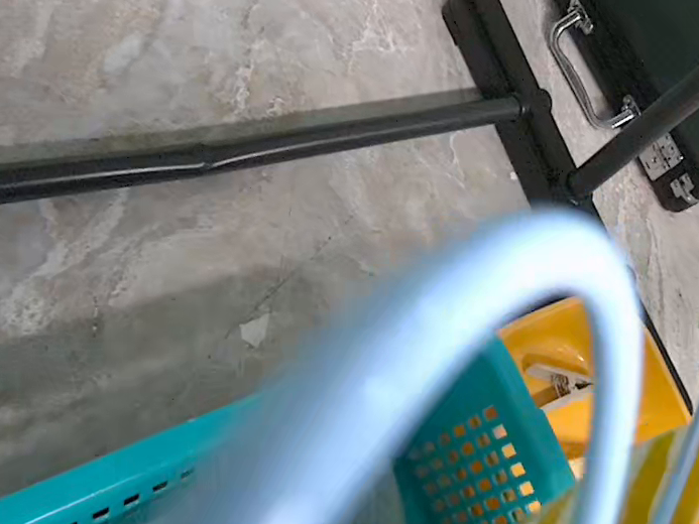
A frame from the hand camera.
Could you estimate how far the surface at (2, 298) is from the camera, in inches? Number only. 16
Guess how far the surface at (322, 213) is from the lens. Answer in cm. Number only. 48
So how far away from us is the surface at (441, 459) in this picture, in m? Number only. 0.40
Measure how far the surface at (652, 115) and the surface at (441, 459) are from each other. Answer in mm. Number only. 257
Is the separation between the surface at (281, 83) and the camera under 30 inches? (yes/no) yes
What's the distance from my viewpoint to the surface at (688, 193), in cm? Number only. 58
